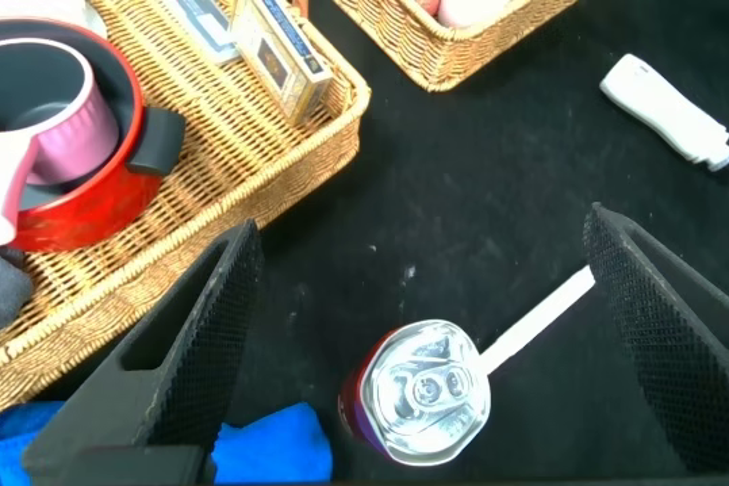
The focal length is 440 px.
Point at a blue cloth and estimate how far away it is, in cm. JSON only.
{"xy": [276, 451], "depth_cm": 24.5}
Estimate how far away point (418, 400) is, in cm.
16.8
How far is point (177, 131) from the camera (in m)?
0.280
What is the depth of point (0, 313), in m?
0.264
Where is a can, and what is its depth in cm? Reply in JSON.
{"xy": [414, 398], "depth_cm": 16.8}
